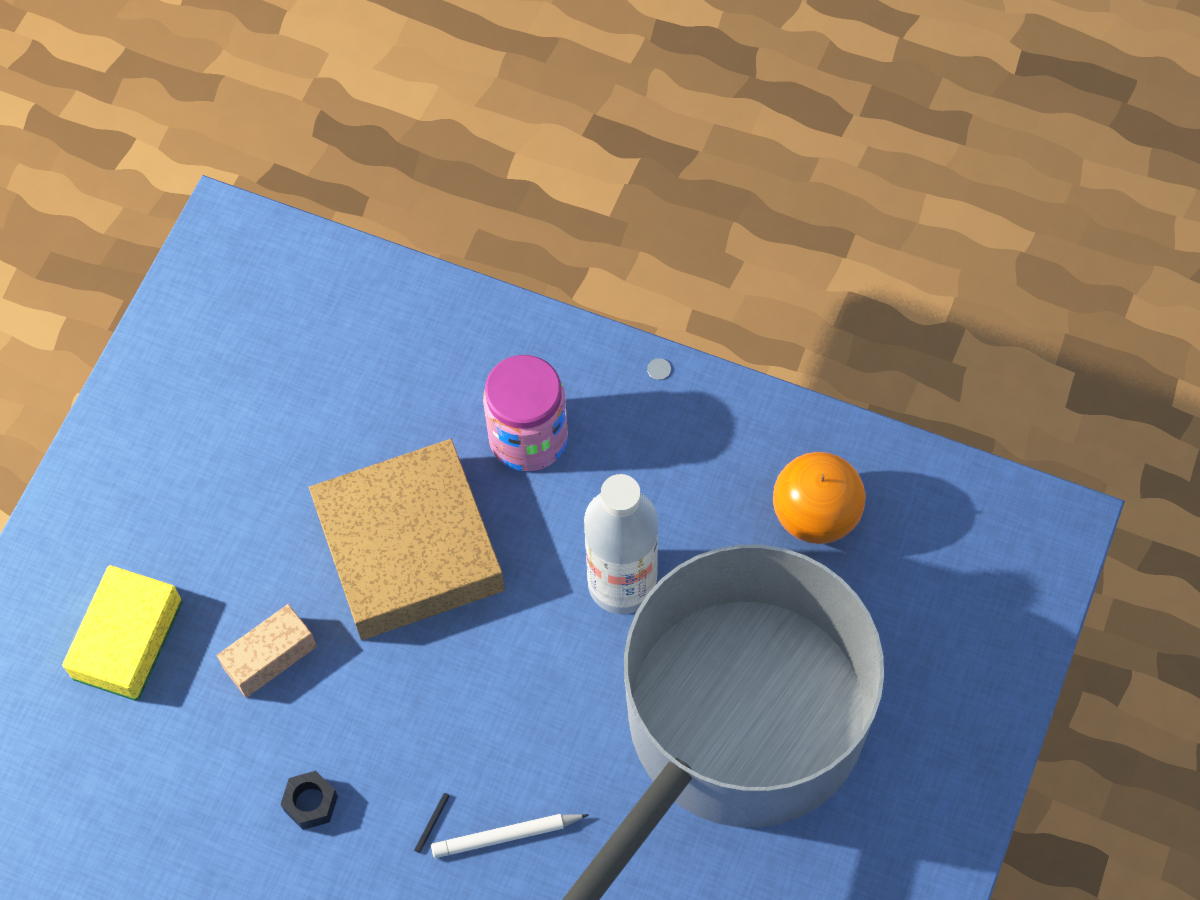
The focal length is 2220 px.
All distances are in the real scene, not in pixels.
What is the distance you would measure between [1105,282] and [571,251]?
66.1 cm

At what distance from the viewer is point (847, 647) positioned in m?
1.805

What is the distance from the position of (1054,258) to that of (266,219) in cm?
113.9

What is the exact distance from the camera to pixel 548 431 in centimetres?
183.8

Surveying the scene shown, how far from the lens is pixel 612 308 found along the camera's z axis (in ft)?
8.959

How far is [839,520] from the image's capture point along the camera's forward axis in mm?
1817

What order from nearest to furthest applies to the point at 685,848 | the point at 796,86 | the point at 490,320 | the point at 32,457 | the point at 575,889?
1. the point at 575,889
2. the point at 685,848
3. the point at 490,320
4. the point at 32,457
5. the point at 796,86

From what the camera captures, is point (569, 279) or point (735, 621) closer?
point (735, 621)

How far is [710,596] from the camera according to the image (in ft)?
5.974

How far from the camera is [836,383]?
2.682 meters

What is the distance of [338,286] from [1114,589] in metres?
1.060

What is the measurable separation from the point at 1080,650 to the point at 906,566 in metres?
0.748

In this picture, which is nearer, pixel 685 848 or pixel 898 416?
pixel 685 848

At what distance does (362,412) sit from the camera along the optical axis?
1.927m

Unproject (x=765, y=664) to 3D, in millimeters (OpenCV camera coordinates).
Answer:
(136, 176, 1820)

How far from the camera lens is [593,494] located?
1891mm

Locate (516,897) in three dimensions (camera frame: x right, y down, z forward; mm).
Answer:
(-66, 353, 1747)

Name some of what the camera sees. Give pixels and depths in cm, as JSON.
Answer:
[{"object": "nut", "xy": [303, 785], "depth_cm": 177.4}]
